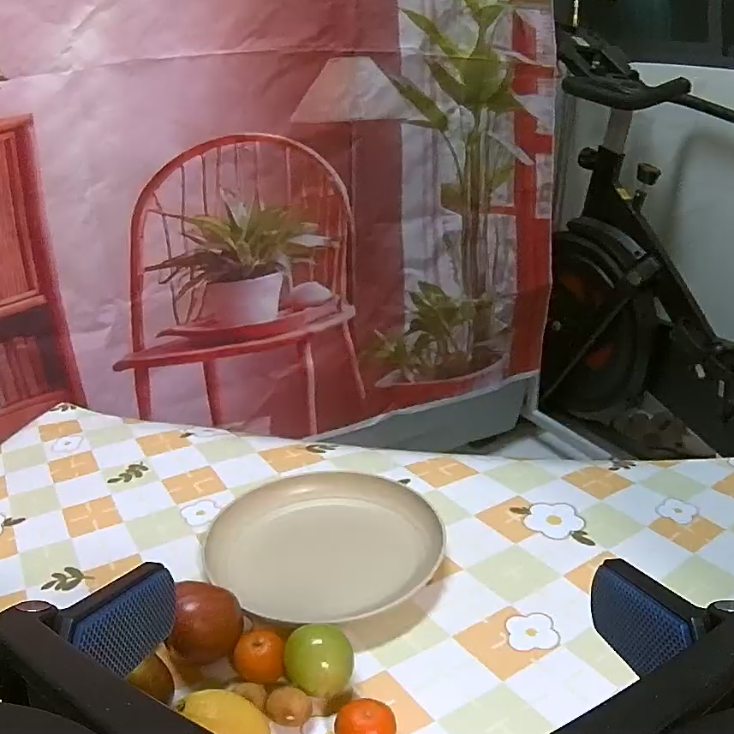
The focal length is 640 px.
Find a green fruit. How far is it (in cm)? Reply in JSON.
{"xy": [319, 658], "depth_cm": 38.4}
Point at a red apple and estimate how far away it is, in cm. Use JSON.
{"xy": [205, 631], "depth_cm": 39.6}
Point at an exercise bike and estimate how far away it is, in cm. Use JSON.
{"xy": [629, 333], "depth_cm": 138.3}
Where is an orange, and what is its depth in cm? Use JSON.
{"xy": [367, 719], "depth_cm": 35.1}
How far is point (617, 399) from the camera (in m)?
1.486
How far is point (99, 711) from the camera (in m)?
0.062
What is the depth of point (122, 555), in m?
0.529
